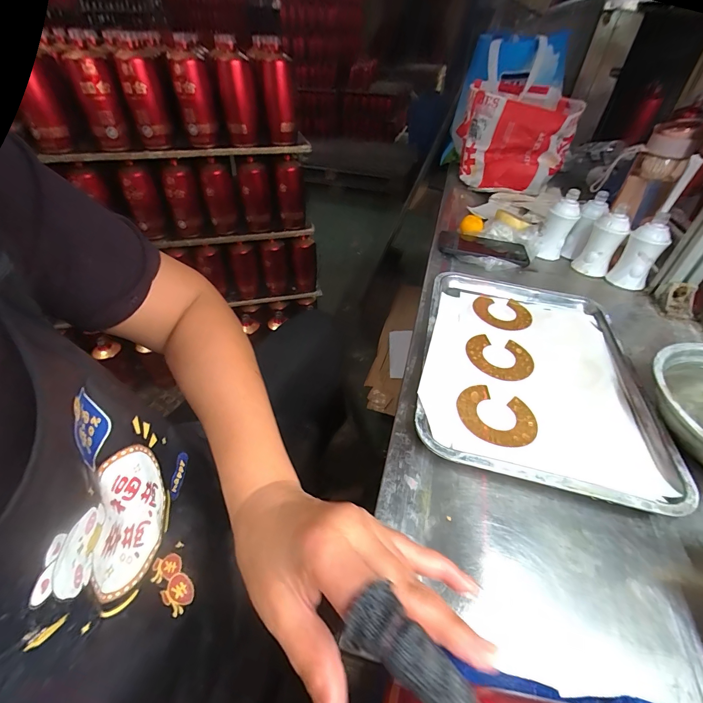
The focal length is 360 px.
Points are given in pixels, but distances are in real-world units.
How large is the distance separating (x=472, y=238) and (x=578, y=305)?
0.871 ft

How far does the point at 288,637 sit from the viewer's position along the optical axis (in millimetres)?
178

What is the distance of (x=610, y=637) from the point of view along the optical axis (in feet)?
0.83

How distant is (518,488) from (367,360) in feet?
3.65

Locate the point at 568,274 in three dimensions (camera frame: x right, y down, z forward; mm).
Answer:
(408, -144, 668)

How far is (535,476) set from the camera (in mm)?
318

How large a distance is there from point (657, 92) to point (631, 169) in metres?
1.00

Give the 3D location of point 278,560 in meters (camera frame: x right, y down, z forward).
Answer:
(-0.040, 0.114, 0.194)

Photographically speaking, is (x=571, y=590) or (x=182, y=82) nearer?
(x=571, y=590)

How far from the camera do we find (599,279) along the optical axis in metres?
0.64

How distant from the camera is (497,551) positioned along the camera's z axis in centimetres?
29.1

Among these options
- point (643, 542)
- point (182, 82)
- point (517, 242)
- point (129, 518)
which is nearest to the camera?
point (129, 518)

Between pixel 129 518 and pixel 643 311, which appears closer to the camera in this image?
pixel 129 518

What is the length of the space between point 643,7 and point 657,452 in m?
1.40

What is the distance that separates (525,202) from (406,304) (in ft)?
2.44

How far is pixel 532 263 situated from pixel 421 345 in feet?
1.20

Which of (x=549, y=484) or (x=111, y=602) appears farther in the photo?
(x=549, y=484)

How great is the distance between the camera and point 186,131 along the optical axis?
0.87 meters

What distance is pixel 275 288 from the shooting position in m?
1.23

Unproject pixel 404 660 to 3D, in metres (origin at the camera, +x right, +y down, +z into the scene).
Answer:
(0.022, 0.126, 0.145)

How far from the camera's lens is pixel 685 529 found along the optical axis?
313 mm

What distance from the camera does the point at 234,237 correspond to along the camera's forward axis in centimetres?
107.3

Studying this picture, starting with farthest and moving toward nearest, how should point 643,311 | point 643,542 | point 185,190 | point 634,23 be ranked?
point 634,23, point 185,190, point 643,311, point 643,542
